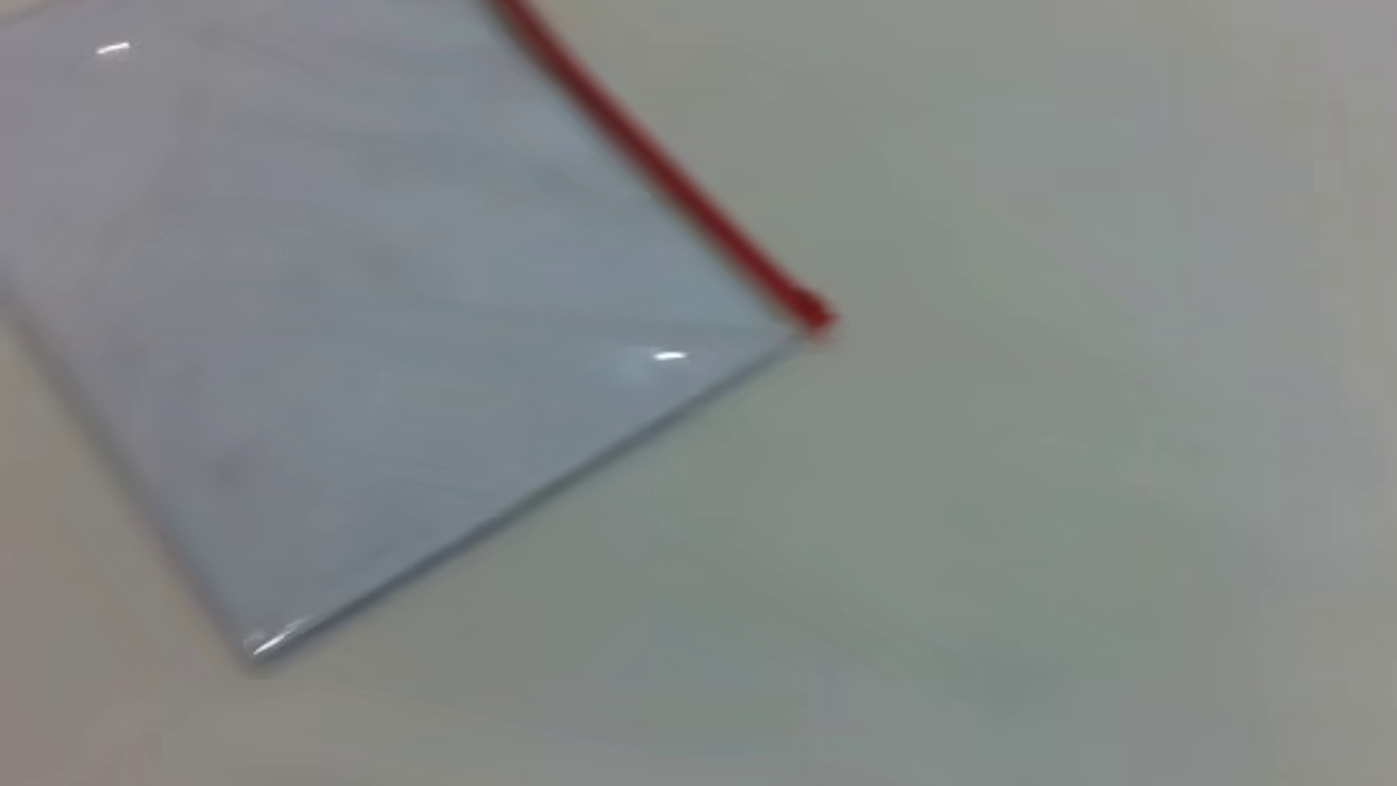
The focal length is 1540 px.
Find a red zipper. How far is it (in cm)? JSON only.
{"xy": [612, 120], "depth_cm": 63.7}
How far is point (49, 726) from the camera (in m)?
0.488
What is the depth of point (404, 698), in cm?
49.9
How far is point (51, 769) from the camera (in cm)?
48.0
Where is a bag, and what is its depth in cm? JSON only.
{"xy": [381, 302], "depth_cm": 58.1}
